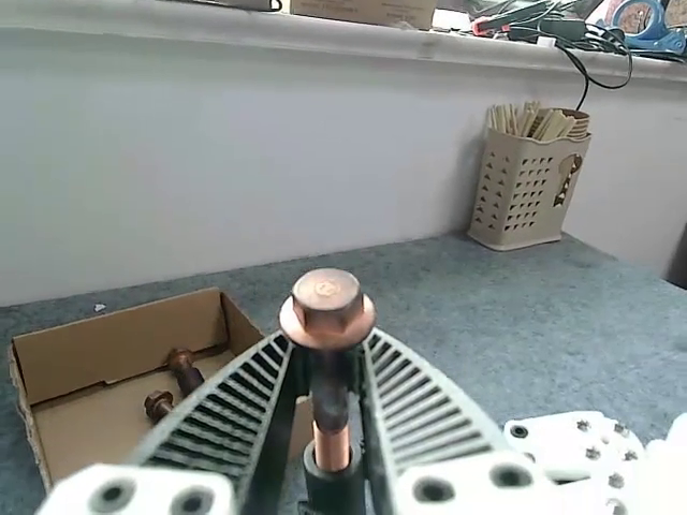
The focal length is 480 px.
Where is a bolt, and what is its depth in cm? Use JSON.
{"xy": [327, 307], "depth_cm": 10.6}
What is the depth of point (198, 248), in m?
0.525
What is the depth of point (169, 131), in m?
0.460
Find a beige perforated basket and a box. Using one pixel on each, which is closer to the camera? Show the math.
Beige perforated basket: pixel (527, 178), depth ≈ 63.8 cm
Box: pixel (106, 332), depth ≈ 35.8 cm
Comparison: 35.8 < 63.8
Closer: box
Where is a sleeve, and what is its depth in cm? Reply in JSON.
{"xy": [327, 472], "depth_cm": 14.3}
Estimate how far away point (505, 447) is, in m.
0.083
